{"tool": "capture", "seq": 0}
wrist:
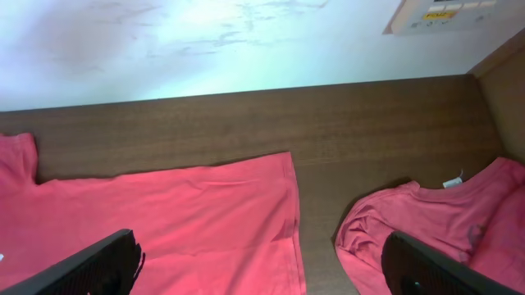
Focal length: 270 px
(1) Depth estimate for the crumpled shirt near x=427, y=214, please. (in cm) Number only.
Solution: 41.4
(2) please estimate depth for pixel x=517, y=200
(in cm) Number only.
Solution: 41.2
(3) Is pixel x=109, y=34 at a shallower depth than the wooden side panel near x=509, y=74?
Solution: yes
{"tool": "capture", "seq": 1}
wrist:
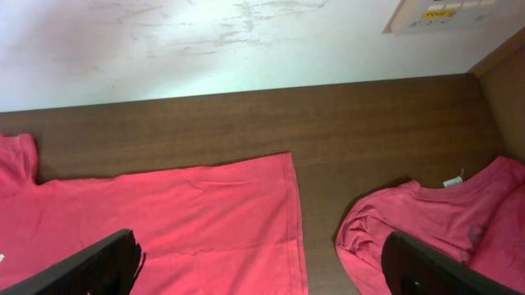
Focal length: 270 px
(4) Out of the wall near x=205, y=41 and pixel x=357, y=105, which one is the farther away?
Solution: pixel x=357, y=105
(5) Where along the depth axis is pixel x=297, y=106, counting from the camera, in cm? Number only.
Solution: 47.6
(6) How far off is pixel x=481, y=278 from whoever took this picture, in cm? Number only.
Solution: 6.1
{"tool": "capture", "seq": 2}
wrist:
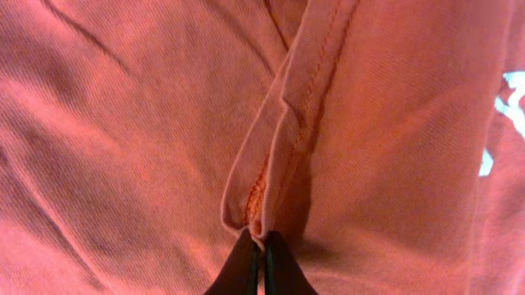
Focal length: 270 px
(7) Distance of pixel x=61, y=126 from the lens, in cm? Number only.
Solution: 8.7
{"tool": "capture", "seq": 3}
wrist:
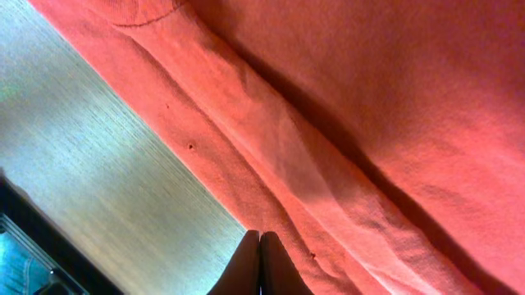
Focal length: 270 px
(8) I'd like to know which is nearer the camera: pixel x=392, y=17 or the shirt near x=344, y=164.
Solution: pixel x=392, y=17
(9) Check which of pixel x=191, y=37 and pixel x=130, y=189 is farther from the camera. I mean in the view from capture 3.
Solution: pixel x=130, y=189
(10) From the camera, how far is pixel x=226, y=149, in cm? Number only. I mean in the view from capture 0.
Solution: 45.1
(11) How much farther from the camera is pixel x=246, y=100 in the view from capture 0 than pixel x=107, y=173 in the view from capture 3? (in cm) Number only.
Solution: 29.7
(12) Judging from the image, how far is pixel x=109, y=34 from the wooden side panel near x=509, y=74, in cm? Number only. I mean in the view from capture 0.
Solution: 61.5
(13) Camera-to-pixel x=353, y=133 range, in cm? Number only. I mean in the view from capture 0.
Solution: 46.1
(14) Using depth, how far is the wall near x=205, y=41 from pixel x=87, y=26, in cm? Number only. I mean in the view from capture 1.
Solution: 13.7
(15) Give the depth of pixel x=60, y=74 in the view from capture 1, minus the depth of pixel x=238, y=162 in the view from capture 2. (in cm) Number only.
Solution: 29.7
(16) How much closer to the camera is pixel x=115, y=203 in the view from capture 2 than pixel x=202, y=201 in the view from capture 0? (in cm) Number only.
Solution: 33.1
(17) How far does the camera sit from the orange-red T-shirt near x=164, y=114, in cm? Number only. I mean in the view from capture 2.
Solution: 8.9
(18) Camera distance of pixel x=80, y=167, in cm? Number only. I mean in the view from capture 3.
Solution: 19.6
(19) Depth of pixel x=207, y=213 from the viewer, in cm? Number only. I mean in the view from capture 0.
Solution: 41.6
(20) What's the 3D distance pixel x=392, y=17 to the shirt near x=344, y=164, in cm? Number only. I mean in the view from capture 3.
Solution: 4.4
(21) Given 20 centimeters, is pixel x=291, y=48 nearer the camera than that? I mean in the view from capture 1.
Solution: no
